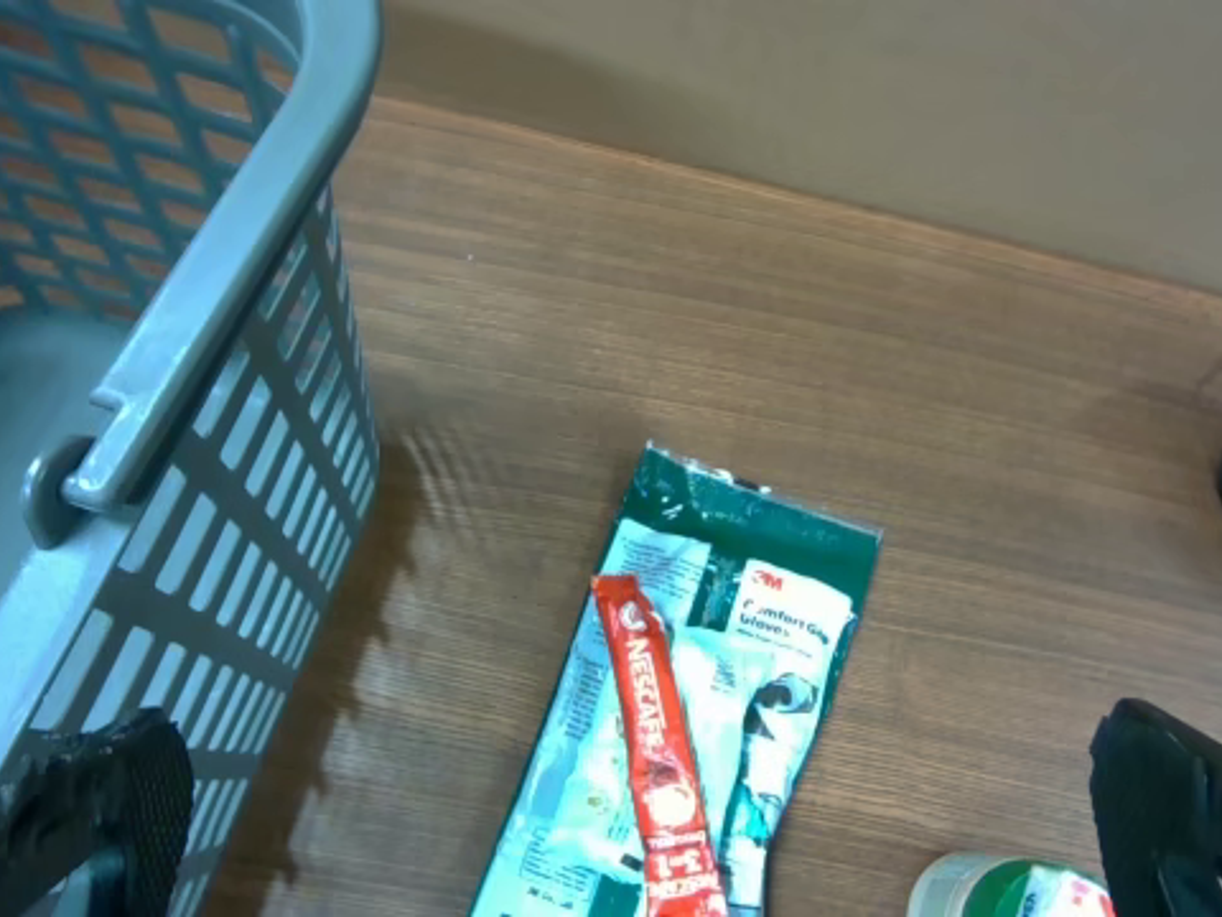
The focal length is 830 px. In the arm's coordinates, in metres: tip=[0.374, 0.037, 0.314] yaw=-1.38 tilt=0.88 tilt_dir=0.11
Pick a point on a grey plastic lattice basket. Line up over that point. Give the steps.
Grey plastic lattice basket: pixel (95, 141)
Spot straight below the gripper: (591, 807)
Gap right in the picture ≈ -0.225 m
Gap up in the picture ≈ 0.255 m
Picture right, in the arm's axes = (cos(yaw), sin(yaw)) = (cos(-1.38), sin(-1.38)) = (0.190, -0.982)
Picture up, in the arm's axes = (-sin(yaw), cos(yaw)) = (0.982, 0.190)
Move = gap right * picture right + gap up * picture up = -0.225 * (0.190, -0.982) + 0.255 * (0.982, 0.190) = (0.208, 0.269) m
Target = tip + move = (0.374, 0.037) + (0.208, 0.269) = (0.582, 0.306) m
Length of the move = sqrt(0.208^2 + 0.269^2) = 0.340 m
Lined up before the move (within 0.02 m)? 0.340 >= 0.02, so no
